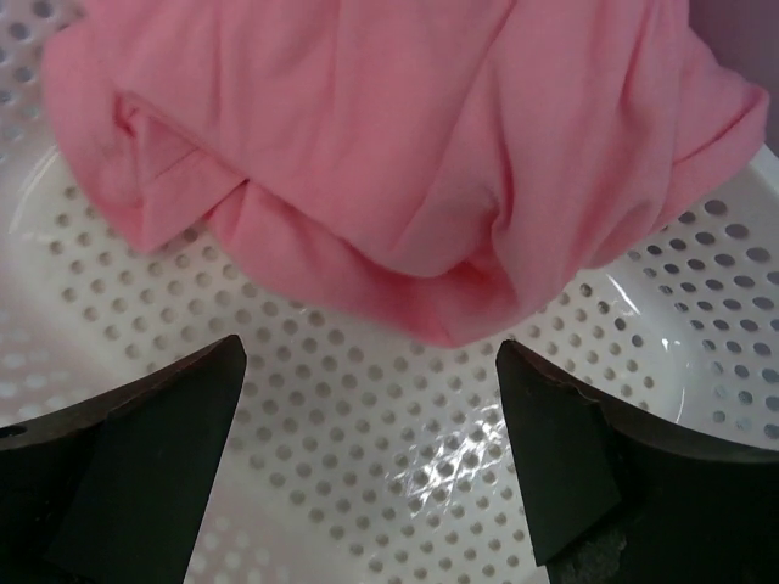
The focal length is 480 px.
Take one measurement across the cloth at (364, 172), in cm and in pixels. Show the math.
True size ≈ 23.1 cm
Edges: (74, 172), (734, 172)
Size in pixels = 734 - 74 = 660 px
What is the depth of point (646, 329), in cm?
22.9
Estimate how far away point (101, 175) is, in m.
0.18
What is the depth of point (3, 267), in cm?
19.9
